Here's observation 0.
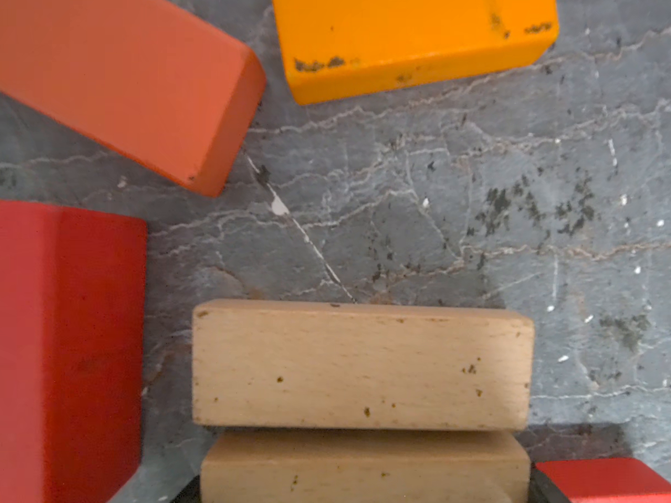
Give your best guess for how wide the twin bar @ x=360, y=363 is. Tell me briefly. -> The twin bar @ x=360, y=363 is approximately 2.6 cm in width.
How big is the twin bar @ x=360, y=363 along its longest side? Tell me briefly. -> Tip to tip, the twin bar @ x=360, y=363 measures about 7.5 cm.
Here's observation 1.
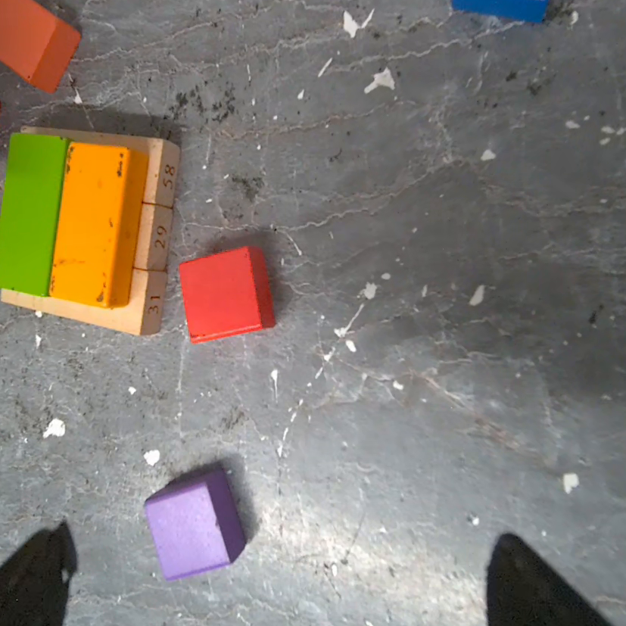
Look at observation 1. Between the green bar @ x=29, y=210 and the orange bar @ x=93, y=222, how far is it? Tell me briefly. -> The distance from the orange bar @ x=93, y=222 to the green bar @ x=29, y=210 is 3.1 cm.
